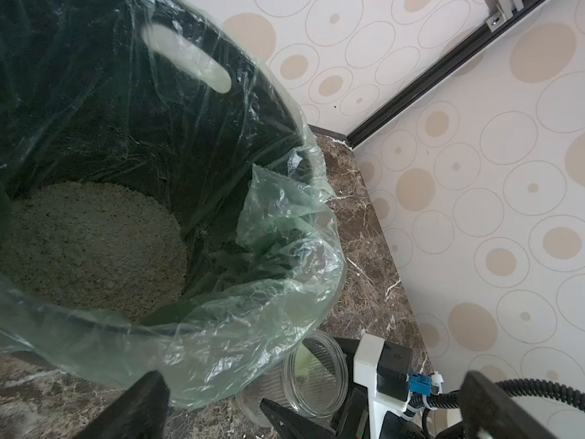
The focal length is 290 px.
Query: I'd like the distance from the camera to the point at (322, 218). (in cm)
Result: It's 18.9 centimetres away.
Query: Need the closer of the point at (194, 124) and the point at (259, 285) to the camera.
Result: The point at (259, 285), it seems.
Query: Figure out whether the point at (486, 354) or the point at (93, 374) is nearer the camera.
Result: That's the point at (93, 374).
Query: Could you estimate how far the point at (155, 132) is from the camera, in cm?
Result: I'd estimate 28.1 centimetres.
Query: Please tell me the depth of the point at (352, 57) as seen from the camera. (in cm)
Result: Somewhere near 59.7 centimetres.
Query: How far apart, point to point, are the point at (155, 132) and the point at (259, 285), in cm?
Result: Approximately 20.0 centimetres.
